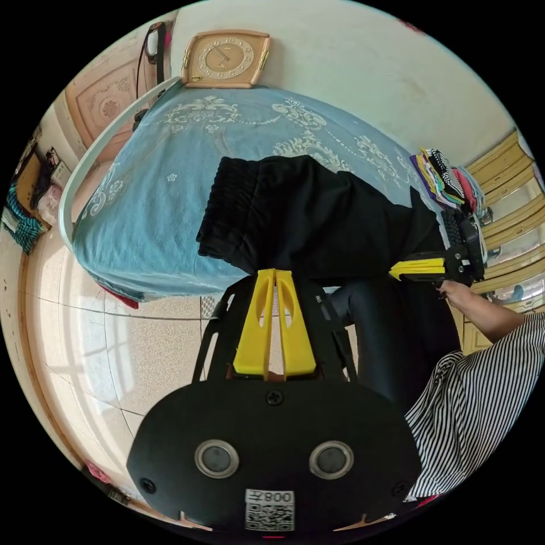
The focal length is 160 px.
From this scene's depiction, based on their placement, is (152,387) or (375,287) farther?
(152,387)

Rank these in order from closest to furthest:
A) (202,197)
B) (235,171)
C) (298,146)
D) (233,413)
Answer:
1. (233,413)
2. (235,171)
3. (202,197)
4. (298,146)

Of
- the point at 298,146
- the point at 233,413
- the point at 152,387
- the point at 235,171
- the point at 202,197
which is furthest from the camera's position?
the point at 152,387

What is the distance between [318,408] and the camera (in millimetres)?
43

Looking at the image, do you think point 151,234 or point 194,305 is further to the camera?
point 194,305

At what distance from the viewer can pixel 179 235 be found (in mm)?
262

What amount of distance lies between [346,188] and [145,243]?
0.437m

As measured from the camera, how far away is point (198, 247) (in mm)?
269

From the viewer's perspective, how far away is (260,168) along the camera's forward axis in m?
0.235

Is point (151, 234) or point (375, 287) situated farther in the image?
point (375, 287)

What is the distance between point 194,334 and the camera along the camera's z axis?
2.442 ft

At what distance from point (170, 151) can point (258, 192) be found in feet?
1.070

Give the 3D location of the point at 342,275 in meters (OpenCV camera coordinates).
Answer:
(0.142, -0.003, 0.310)

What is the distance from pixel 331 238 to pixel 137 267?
1.280ft

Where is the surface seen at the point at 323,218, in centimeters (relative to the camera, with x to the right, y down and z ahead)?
(9.8, -11.4, 28.9)

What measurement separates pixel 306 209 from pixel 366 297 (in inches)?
10.69

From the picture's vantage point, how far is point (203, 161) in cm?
30.8

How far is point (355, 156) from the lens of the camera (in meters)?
0.481

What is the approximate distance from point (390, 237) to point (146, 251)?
1.851 ft

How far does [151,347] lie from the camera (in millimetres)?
668

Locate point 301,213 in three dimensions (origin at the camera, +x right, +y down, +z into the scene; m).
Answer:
(0.051, -0.116, 0.275)

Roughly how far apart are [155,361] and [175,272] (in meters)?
0.765

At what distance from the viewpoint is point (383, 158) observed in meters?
0.564
